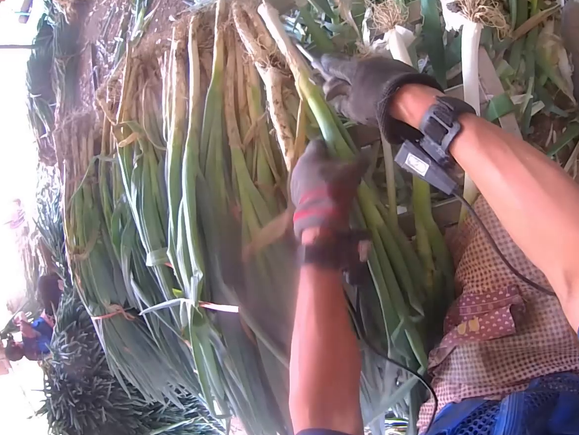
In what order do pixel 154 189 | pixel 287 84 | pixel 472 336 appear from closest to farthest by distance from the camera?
pixel 472 336 < pixel 287 84 < pixel 154 189

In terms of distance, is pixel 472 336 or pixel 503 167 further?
pixel 472 336

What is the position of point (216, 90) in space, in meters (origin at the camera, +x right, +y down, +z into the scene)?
(-0.135, -0.222, 0.494)

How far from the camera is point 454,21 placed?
25.3 cm

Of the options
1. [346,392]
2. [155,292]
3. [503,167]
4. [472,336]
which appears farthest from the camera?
[155,292]

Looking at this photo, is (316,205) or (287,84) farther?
(287,84)

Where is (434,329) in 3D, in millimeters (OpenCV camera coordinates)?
(244, 194, 453)

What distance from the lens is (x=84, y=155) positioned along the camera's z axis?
0.728 m

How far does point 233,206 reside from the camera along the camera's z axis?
48.1 cm

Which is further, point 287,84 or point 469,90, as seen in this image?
point 287,84

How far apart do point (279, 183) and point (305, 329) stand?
25.1 centimetres

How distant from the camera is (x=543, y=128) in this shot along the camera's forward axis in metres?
0.499

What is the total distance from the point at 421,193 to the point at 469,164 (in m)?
0.208

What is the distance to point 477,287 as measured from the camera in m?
0.328

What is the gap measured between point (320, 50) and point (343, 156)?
0.220m

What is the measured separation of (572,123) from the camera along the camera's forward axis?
0.441 metres

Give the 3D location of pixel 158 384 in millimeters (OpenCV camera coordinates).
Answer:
(-444, 521, 806)

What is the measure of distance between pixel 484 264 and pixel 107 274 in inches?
33.67

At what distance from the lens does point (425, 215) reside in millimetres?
422

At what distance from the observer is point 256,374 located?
19.07 inches

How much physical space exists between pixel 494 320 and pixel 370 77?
31.4 centimetres

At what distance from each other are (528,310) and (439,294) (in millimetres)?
178

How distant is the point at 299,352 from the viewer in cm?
29.3
